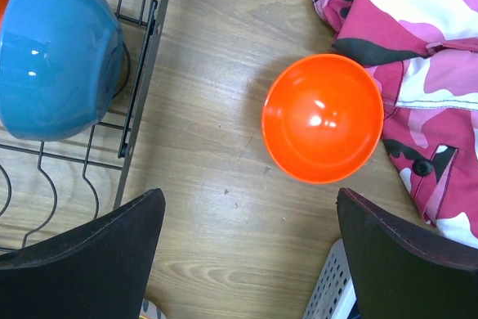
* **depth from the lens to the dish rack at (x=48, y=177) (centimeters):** 29.1
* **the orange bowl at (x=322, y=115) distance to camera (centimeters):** 30.4
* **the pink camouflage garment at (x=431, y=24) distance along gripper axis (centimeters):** 18.8
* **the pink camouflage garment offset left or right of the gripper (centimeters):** 15.9 to the right
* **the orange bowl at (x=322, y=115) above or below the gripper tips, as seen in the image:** above
